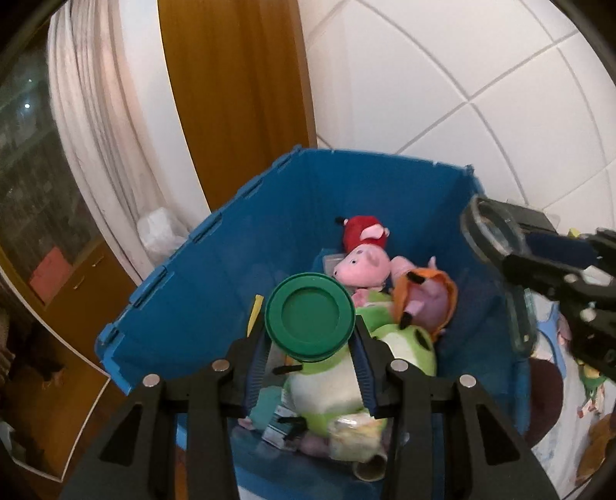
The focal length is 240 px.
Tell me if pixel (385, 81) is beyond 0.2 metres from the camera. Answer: Yes
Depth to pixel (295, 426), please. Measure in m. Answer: 0.24 metres
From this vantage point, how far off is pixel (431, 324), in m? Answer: 0.32 metres
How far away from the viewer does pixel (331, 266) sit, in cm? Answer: 58 centimetres
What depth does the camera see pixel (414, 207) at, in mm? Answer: 499 millimetres
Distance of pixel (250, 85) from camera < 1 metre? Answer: Yes
